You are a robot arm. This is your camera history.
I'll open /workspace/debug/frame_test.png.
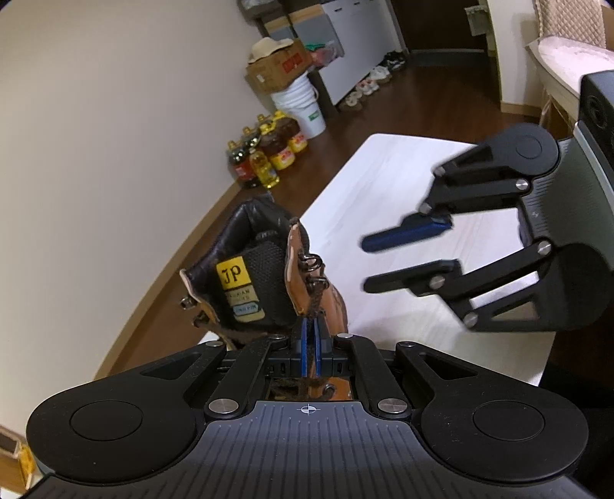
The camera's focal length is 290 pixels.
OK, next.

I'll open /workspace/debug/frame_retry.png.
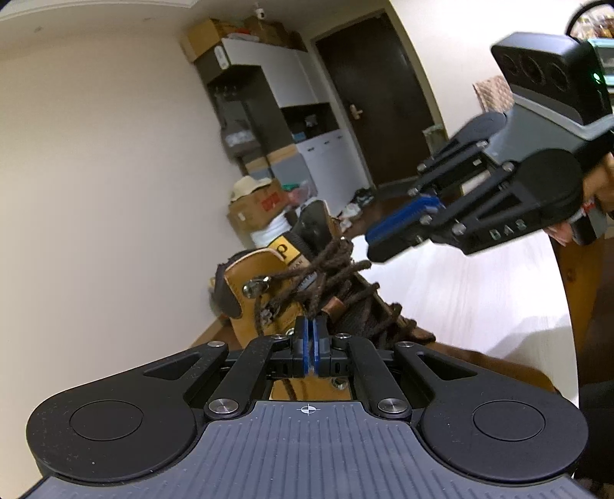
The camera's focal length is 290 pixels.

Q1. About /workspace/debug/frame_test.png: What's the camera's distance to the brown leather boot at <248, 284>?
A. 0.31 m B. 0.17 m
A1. B. 0.17 m

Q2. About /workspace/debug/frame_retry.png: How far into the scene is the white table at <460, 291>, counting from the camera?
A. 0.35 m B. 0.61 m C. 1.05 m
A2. A. 0.35 m

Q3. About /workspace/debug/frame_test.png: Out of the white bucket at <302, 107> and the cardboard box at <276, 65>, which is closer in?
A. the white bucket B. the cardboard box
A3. B. the cardboard box

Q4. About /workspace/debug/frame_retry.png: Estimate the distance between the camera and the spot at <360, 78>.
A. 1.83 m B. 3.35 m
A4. B. 3.35 m

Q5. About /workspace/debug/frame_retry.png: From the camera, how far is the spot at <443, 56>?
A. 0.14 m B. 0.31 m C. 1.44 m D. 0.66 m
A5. C. 1.44 m

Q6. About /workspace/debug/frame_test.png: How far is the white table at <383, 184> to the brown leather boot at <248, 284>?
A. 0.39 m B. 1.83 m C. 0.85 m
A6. A. 0.39 m

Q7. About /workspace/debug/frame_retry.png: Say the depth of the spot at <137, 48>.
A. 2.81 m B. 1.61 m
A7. B. 1.61 m

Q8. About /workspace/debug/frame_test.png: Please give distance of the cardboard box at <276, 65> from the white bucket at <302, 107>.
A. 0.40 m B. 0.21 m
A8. A. 0.40 m

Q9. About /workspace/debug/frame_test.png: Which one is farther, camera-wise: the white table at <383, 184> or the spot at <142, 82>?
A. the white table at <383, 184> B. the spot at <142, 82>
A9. B. the spot at <142, 82>

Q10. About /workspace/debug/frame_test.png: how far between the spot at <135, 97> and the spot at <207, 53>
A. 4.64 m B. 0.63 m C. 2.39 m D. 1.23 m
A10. B. 0.63 m

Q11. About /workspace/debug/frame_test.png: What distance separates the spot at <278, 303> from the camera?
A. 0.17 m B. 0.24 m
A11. A. 0.17 m

